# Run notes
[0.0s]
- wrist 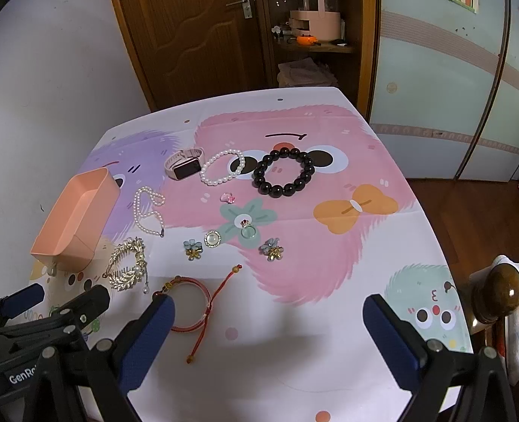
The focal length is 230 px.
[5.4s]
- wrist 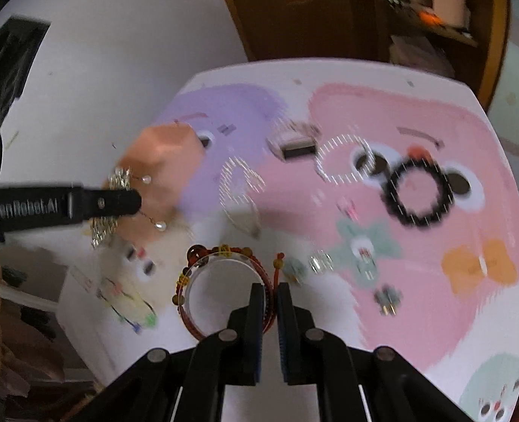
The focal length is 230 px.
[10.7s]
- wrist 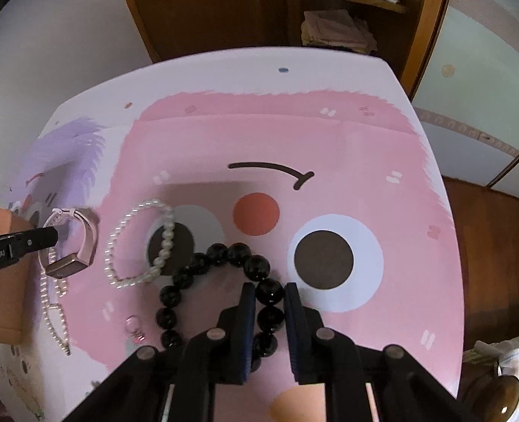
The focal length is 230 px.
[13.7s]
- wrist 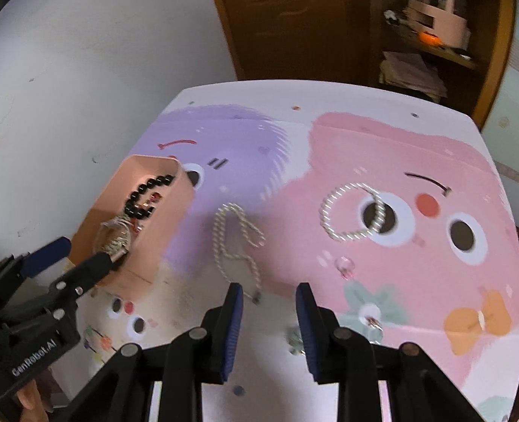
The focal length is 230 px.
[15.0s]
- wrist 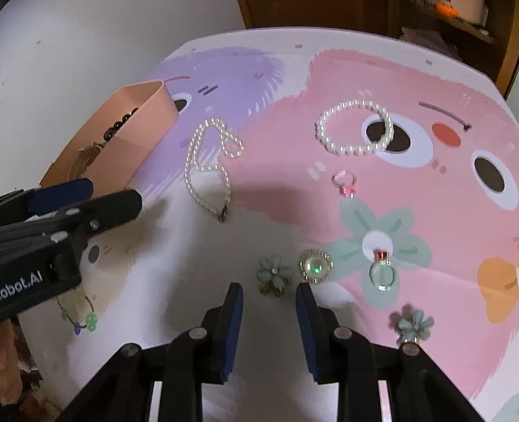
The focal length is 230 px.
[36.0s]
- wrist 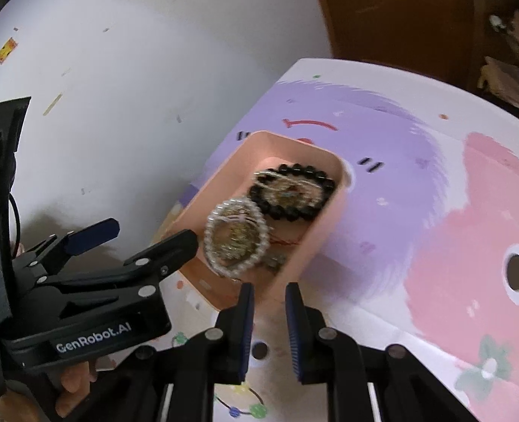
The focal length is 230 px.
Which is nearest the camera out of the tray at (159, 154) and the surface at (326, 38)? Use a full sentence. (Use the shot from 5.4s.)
Of the tray at (159, 154) and the surface at (326, 38), the lower depth value goes to the tray at (159, 154).

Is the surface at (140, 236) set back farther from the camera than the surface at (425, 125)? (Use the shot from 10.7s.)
No.

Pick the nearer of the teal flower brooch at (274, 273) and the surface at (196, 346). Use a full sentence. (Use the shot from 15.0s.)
The nearer to the camera, of the teal flower brooch at (274, 273) and the surface at (196, 346), is the surface at (196, 346).

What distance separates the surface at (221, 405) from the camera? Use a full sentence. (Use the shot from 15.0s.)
The distance between the lens and the surface at (221, 405) is 3.9 in.

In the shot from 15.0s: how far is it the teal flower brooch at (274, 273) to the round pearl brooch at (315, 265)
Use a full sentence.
Going straight from the teal flower brooch at (274, 273) to the round pearl brooch at (315, 265) covers 1.0 in.

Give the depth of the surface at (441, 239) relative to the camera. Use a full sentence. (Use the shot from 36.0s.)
The distance between the camera and the surface at (441, 239) comes out to 6.8 in.

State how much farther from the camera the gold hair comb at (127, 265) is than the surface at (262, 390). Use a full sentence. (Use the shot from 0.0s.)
How much farther the gold hair comb at (127, 265) is than the surface at (262, 390) from the camera: 3.9 in.

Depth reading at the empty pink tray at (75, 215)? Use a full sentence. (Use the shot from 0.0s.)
In camera coordinates, the empty pink tray at (75, 215) has a depth of 13.2 in.

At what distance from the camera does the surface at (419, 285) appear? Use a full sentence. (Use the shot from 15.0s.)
Seen from the camera, the surface at (419, 285) lies at a depth of 4.4 in.

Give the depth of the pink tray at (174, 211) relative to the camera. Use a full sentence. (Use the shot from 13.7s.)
The pink tray at (174, 211) has a depth from the camera of 10.0 in.

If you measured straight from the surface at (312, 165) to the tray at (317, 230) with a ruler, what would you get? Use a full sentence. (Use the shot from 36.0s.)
A string stretched from the surface at (312, 165) to the tray at (317, 230) would measure 3.6 in.

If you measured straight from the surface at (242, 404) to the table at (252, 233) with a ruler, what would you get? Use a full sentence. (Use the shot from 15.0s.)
The straight-line distance between the surface at (242, 404) and the table at (252, 233) is 4.3 in.

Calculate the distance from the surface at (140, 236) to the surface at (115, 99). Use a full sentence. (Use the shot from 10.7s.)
The Euclidean distance from the surface at (140, 236) to the surface at (115, 99) measures 10.3 in.

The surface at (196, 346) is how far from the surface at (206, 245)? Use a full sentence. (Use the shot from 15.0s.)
As the crow flies, the surface at (206, 245) to the surface at (196, 346) is 3.6 in.

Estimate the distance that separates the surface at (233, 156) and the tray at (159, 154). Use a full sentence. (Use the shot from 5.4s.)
The distance from the surface at (233, 156) to the tray at (159, 154) is 5.9 in.

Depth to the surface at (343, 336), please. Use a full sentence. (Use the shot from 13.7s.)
Looking through the camera, the surface at (343, 336) is about 2.8 in away.

